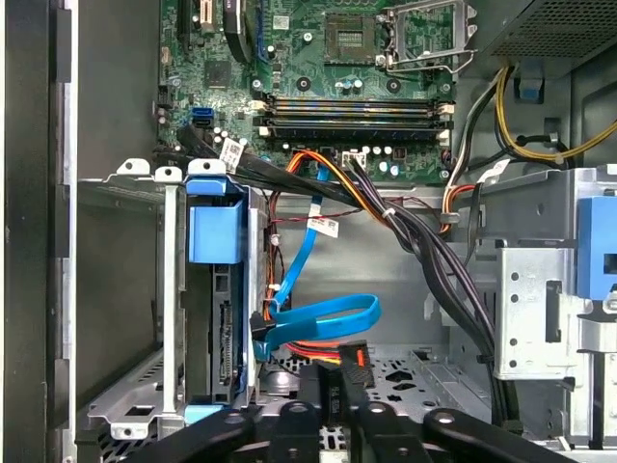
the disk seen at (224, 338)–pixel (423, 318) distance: 210 millimetres
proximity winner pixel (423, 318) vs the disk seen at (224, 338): the disk seen at (224, 338)
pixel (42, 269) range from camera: 160 millimetres
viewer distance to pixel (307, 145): 310 millimetres
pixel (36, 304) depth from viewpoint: 160 millimetres
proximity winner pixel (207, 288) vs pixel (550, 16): pixel (207, 288)
